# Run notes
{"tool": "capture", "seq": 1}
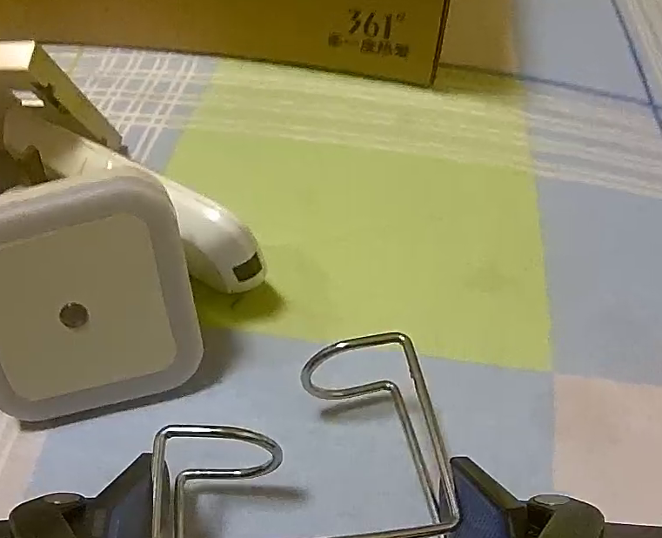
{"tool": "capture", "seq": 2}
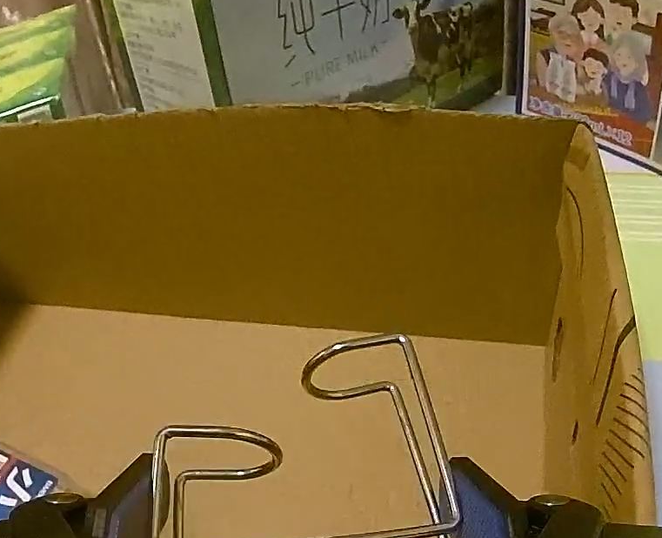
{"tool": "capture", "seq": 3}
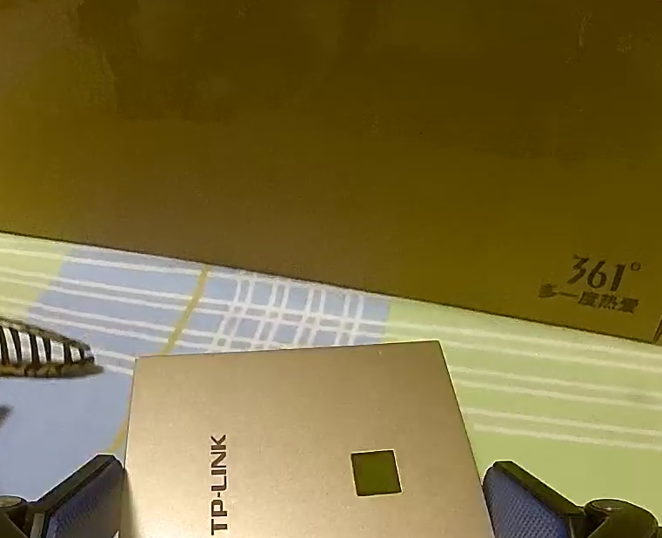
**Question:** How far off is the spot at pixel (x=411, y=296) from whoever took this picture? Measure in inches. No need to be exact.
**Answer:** 10 inches.

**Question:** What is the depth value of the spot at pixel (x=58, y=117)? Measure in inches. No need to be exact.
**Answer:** 9 inches.

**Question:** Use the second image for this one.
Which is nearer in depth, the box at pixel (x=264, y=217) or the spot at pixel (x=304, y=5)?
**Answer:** The box at pixel (x=264, y=217).

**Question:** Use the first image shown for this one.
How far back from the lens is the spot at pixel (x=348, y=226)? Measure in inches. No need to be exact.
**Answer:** 9 inches.

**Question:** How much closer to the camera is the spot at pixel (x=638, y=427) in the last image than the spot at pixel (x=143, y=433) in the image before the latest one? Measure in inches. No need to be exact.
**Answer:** 4 inches.

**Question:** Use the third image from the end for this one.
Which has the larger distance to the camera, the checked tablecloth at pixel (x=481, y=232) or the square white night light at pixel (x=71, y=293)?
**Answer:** The checked tablecloth.

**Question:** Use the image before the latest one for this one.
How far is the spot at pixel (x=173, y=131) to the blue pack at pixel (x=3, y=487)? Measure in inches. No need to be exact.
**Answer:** 7 inches.

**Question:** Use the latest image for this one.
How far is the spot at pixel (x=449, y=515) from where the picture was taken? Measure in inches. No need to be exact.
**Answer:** 5 inches.

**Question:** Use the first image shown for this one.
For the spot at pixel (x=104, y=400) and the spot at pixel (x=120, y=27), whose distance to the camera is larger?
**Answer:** The spot at pixel (x=120, y=27).

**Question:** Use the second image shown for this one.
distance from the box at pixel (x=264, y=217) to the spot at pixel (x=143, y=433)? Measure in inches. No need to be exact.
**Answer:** 5 inches.

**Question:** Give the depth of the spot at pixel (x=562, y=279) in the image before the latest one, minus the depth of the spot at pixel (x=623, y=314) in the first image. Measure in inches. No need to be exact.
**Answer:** 2 inches.

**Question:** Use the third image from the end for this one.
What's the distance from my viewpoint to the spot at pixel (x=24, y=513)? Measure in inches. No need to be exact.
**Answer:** 3 inches.

